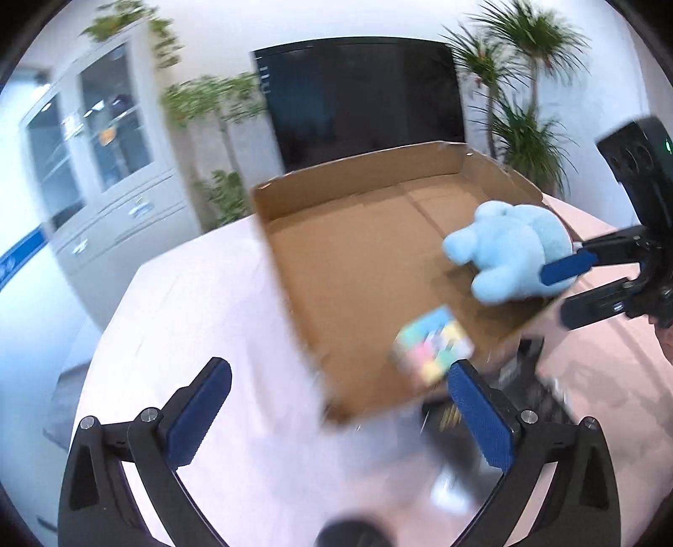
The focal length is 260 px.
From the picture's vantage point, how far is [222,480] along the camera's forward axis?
0.20 meters

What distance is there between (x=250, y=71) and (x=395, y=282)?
1.11 meters

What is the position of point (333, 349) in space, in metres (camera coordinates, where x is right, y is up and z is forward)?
(-0.002, -0.070, 0.281)

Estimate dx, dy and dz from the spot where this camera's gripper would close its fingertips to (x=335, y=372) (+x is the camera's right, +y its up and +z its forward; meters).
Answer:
(0.000, -0.057, 0.131)

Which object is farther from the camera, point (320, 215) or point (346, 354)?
point (320, 215)

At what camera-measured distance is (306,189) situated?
0.41 m

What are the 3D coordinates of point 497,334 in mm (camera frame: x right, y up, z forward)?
(196, -59, 266)

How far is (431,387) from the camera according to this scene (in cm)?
20.8

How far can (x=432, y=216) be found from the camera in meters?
0.40

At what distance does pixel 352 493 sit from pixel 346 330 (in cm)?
18.1

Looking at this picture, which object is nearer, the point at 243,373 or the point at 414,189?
the point at 243,373

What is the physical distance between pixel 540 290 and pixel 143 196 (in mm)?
1103

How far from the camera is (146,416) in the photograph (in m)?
0.06

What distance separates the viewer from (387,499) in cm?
17.3

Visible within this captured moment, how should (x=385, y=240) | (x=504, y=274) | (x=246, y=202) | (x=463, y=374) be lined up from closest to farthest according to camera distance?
(x=463, y=374)
(x=504, y=274)
(x=385, y=240)
(x=246, y=202)

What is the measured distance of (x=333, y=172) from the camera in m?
0.40

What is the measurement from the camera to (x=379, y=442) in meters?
0.22

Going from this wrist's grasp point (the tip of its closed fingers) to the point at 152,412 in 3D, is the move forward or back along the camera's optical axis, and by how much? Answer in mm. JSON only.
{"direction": "back", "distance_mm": 73}

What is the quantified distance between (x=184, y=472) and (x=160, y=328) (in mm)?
323

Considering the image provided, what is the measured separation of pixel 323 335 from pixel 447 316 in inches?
5.45

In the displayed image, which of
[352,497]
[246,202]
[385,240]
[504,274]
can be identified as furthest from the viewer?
[246,202]

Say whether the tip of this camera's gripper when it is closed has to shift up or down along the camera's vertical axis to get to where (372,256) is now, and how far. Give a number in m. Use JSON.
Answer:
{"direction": "up", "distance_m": 0.076}

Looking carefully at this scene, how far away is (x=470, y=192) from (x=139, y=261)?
1.13 meters

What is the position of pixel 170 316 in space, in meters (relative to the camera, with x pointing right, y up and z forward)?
(-0.352, -0.066, 0.465)

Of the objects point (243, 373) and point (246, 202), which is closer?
point (243, 373)

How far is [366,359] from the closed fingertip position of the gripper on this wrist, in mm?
149

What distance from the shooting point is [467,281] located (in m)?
0.32
